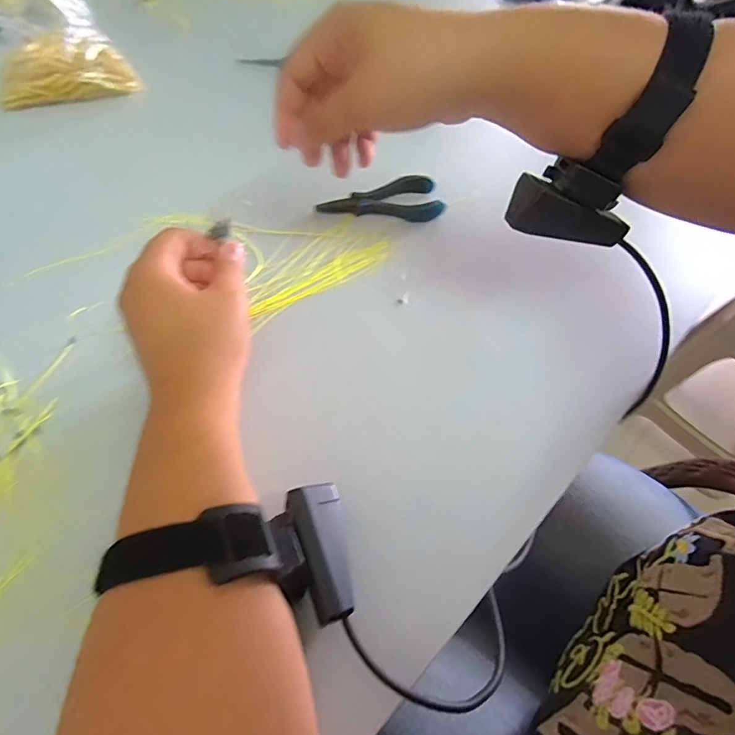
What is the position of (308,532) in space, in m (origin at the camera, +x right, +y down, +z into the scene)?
(-0.032, 0.089, 0.237)

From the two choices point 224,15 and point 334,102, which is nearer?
point 334,102

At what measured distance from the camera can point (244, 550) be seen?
0.201 m

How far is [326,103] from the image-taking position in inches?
10.99

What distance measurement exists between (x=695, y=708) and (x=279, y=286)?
35.1 cm

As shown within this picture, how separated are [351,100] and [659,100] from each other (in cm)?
16.7

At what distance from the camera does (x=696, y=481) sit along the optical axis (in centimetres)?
49.3

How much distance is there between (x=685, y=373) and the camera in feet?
3.411

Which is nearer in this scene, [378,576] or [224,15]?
[378,576]

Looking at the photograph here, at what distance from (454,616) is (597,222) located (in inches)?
11.29

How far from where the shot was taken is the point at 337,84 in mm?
270

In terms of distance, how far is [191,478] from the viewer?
0.715 feet

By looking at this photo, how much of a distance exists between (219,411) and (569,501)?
1.258ft

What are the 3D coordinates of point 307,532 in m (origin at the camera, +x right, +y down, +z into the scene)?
(-0.032, 0.089, 0.237)

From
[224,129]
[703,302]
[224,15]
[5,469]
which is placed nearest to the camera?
[5,469]

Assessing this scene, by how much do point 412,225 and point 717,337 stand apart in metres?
0.864

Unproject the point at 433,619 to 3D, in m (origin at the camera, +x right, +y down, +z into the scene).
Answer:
(0.047, 0.180, 0.315)

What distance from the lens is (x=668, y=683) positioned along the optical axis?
0.205m

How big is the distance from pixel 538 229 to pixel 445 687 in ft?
1.240

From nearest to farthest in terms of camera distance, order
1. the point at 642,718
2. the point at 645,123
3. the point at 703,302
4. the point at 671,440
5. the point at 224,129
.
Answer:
the point at 642,718, the point at 645,123, the point at 224,129, the point at 703,302, the point at 671,440

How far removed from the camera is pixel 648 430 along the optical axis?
3.676 feet

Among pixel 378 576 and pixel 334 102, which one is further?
pixel 378 576

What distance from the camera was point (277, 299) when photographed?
362mm
